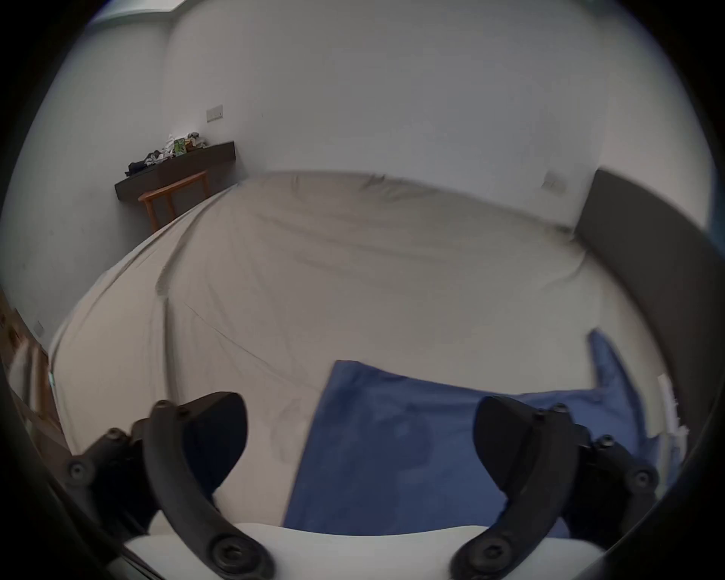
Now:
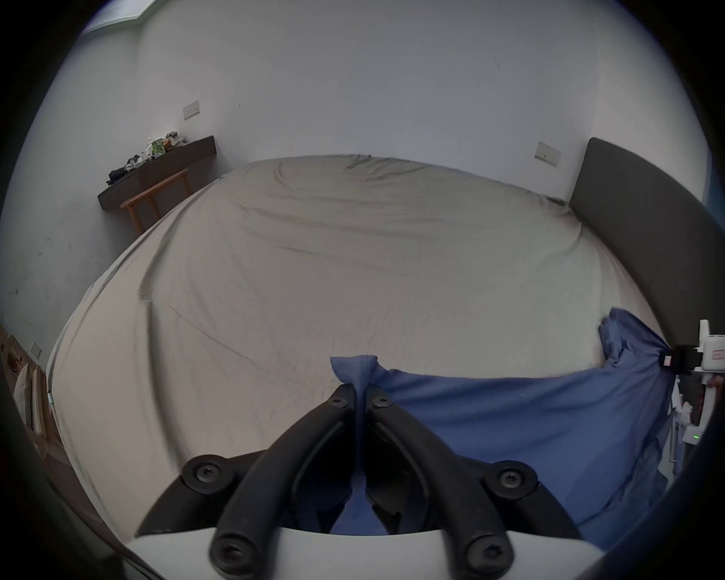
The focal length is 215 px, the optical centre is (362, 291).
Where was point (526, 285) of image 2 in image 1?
[525, 310]
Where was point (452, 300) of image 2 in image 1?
[453, 320]
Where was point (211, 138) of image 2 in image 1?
[231, 144]
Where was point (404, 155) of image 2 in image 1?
[417, 177]
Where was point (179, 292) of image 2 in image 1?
[196, 292]
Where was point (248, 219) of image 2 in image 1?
[266, 229]
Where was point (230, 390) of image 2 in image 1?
[244, 387]
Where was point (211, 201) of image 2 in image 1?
[229, 207]
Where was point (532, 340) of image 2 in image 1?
[526, 361]
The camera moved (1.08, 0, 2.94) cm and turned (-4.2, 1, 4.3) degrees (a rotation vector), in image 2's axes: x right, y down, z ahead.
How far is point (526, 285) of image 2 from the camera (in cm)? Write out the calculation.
In image 1: (525, 310)
Lens distortion: too large to triangulate
Estimated depth ≈ 34.6 cm
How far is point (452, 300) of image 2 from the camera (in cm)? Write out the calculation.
In image 1: (453, 320)
Lens distortion: small
With the camera's turn undone = (453, 320) rotated by (4.2, -1, -4.3) degrees = (449, 297)
Parallax in x = 449 - 452 = -3 px, too small to triangulate
Estimated depth ≈ 31.8 cm
